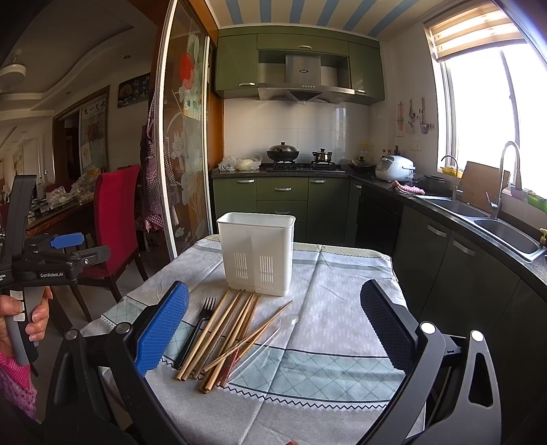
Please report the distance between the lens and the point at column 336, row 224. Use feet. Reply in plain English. The photo places the point at column 336, row 224 at a depth of 6.6 ft.
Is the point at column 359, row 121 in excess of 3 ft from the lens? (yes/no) yes
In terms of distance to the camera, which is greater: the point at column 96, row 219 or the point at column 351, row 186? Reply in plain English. Checking the point at column 96, row 219 against the point at column 351, row 186, the farther from the camera turns out to be the point at column 351, row 186.
